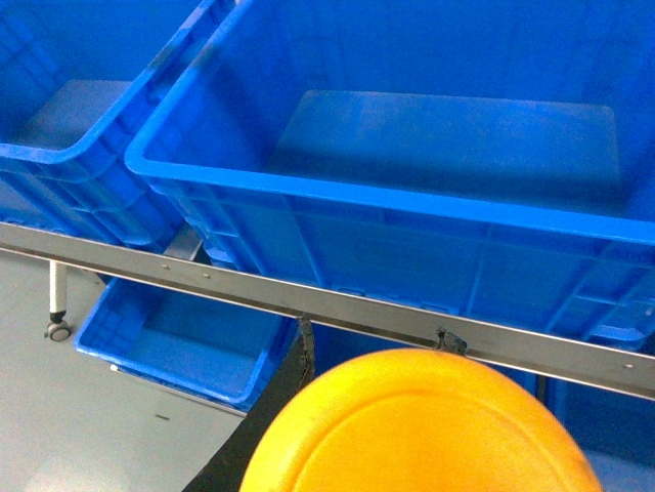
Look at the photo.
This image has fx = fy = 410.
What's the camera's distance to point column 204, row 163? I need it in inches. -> 15.8 inches
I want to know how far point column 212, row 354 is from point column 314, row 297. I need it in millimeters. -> 643 millimeters
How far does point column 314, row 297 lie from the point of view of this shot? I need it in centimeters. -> 41.6 centimeters
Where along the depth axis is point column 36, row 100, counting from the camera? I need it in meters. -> 0.688 meters
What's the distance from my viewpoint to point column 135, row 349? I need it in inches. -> 39.5 inches
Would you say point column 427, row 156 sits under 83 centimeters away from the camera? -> yes
